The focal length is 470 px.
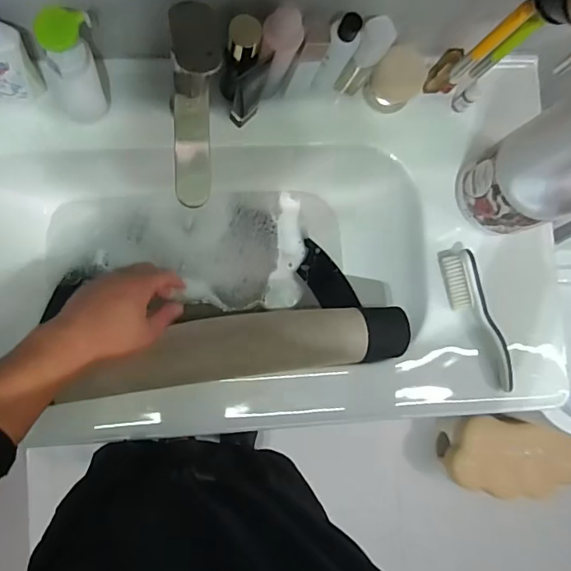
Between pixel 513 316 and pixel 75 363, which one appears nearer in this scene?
pixel 75 363

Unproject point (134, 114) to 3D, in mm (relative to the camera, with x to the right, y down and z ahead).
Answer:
(-214, -236, 652)

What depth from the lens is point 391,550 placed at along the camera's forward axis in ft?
5.068

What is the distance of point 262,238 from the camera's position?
747mm

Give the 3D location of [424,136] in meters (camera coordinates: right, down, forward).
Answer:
(0.196, -0.215, 0.742)

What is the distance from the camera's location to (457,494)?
146.4 centimetres

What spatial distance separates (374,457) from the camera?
1595mm

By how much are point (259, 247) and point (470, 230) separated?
0.994 ft

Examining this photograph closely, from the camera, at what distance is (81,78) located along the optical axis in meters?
0.536

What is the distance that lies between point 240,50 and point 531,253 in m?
0.479

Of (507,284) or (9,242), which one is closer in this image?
(9,242)

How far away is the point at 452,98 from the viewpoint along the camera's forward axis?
2.377 feet

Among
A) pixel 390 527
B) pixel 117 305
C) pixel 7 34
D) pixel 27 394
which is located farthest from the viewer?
pixel 390 527

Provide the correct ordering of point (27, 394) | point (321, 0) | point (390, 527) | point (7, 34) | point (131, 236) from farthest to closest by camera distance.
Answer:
point (390, 527)
point (131, 236)
point (321, 0)
point (7, 34)
point (27, 394)

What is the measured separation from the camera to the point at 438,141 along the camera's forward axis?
0.740 metres

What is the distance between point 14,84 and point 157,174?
211 mm

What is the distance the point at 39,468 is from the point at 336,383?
92.5cm

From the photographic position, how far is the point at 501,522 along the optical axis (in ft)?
4.575

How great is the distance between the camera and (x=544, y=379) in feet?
2.285

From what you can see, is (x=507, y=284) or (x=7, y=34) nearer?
(x=7, y=34)

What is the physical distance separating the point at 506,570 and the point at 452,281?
1136 millimetres

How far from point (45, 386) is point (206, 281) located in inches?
14.27

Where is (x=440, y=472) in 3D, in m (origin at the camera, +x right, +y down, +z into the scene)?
(0.463, 0.579, 1.497)
